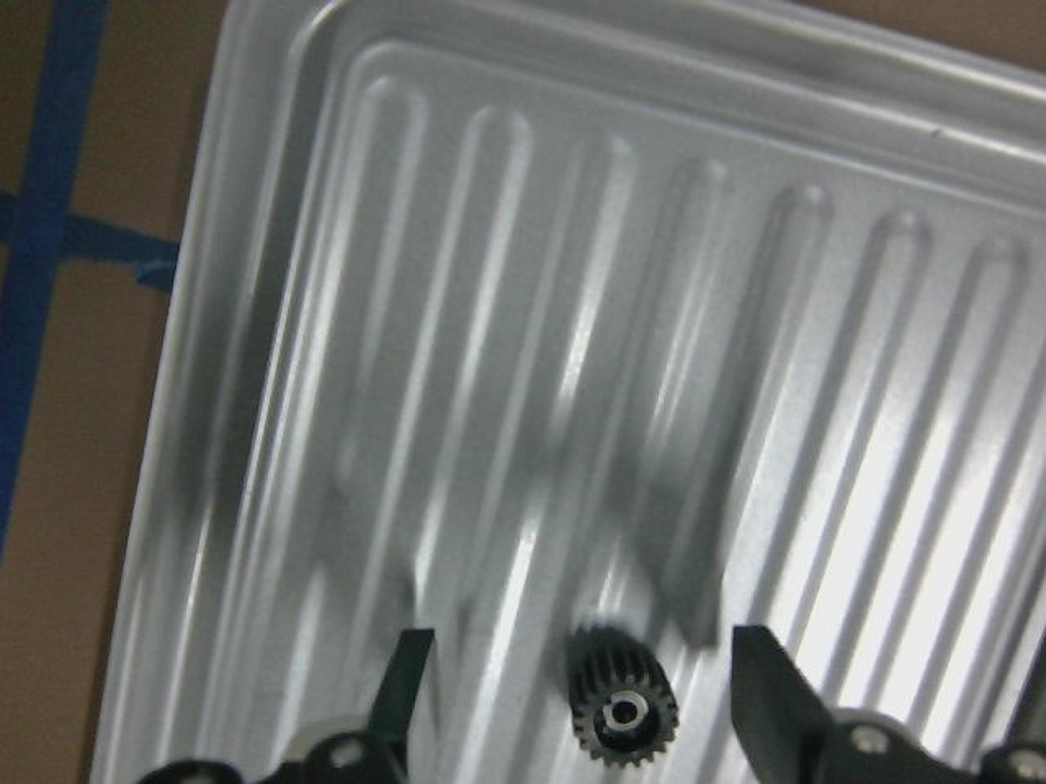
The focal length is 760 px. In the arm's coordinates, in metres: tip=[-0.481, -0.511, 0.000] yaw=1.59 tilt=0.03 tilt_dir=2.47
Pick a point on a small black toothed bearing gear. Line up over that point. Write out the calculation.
Small black toothed bearing gear: at (623, 701)
Spot straight below the gripper: (582, 665)
Gap right in the image ≈ 0.008 m
Gap up in the image ≈ -0.004 m
Image right, in the arm's axes = (cos(yaw), sin(yaw)) = (cos(1.59), sin(1.59)) = (-0.019, 1.000)
Image up, in the arm's axes = (-sin(yaw), cos(yaw)) = (-1.000, -0.019)
Move = gap right × image right + gap up × image up = 0.008 × (-0.019, 1.000) + (-0.004) × (-1.000, -0.019) = (0.004, 0.008) m
New position = tip + move = (-0.481, -0.511) + (0.004, 0.008) = (-0.477, -0.503) m
Length of the move = √(0.004² + 0.008²) = 0.009 m
Already lined up (within 0.02 m)? 0.009 < 0.02, so yes
